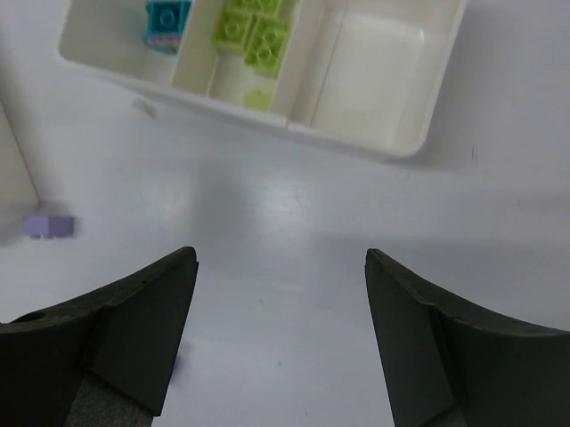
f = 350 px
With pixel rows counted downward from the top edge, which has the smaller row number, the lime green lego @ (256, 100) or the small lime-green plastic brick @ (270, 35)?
the small lime-green plastic brick
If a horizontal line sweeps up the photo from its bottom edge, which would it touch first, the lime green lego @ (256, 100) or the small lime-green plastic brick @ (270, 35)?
the lime green lego
